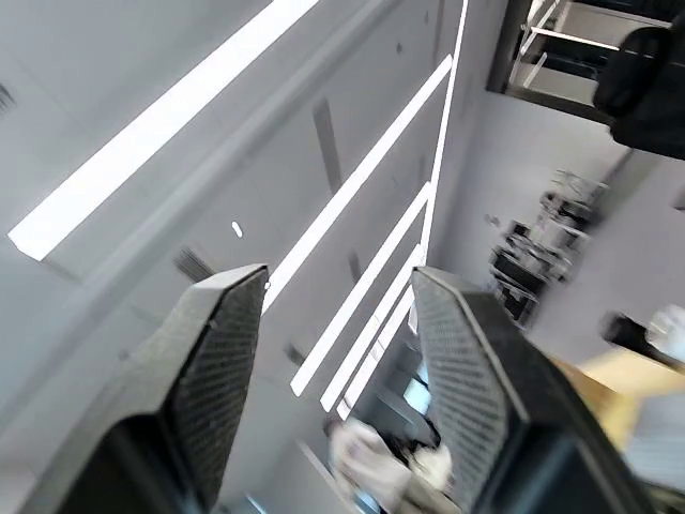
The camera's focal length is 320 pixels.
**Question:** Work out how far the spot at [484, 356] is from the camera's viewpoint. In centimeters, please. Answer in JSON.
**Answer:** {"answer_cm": 5.9}

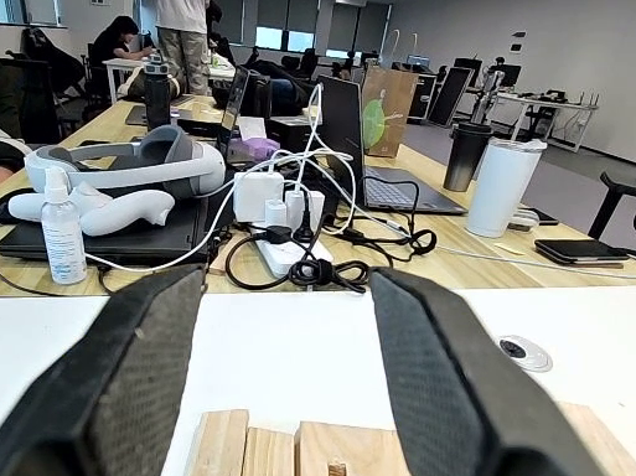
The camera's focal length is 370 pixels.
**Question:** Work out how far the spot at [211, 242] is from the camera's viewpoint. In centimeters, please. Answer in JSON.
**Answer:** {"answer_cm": 53.3}

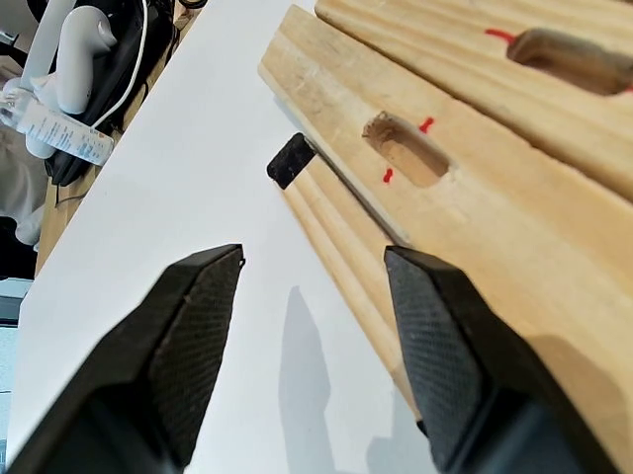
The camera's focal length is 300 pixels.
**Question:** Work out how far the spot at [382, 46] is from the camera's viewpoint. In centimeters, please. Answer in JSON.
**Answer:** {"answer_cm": 11.8}

